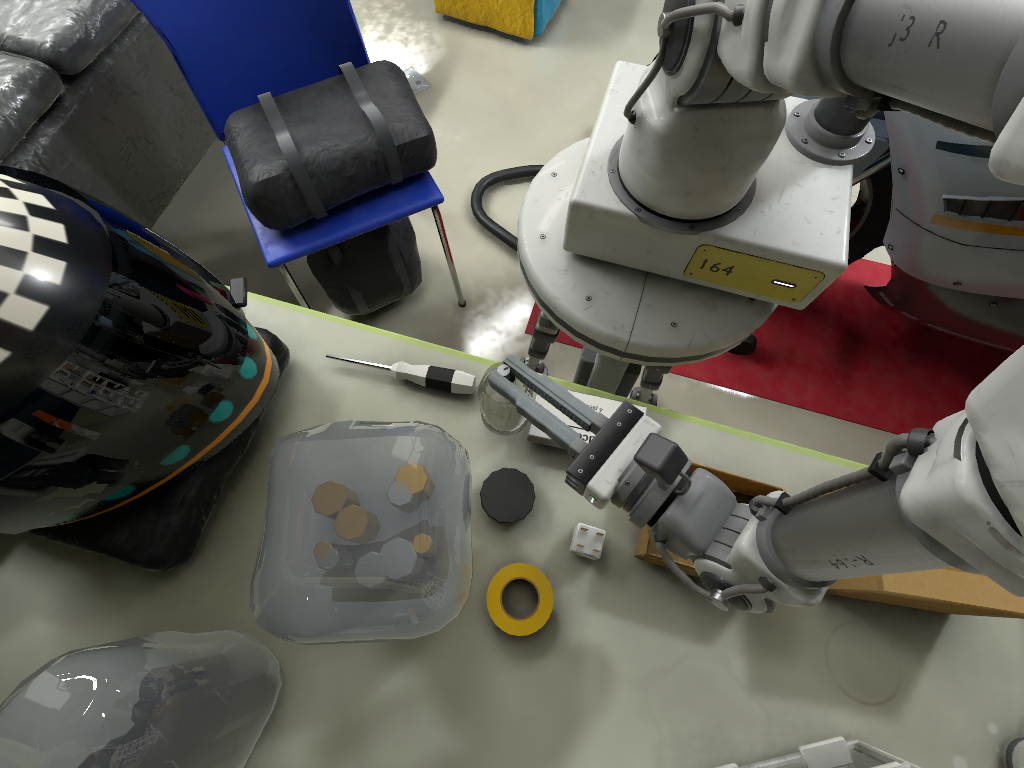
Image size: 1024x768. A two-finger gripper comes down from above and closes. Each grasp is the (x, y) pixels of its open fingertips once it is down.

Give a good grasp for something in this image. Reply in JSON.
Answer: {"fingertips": [[395, 390], [406, 358]]}

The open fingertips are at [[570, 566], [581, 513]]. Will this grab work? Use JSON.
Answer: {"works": true}

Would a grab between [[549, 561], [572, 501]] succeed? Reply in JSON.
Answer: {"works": false, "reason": "misses"}

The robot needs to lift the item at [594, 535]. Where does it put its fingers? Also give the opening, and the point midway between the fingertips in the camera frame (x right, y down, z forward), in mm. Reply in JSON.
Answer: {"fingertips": [[562, 534], [610, 549]], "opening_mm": 50, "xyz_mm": [75, 160, 500]}

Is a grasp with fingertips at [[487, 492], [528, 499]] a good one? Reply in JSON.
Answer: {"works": false, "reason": "too_narrow"}

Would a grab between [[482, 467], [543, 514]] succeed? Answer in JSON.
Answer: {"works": true}

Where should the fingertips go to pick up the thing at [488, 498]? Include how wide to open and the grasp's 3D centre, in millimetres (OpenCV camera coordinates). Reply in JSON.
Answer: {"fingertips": [[472, 497], [543, 497]], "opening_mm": 75, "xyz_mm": [-4, 120, 520]}

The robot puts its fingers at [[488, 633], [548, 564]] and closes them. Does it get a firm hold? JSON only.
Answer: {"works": true}

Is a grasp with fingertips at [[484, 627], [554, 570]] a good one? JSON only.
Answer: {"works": true}

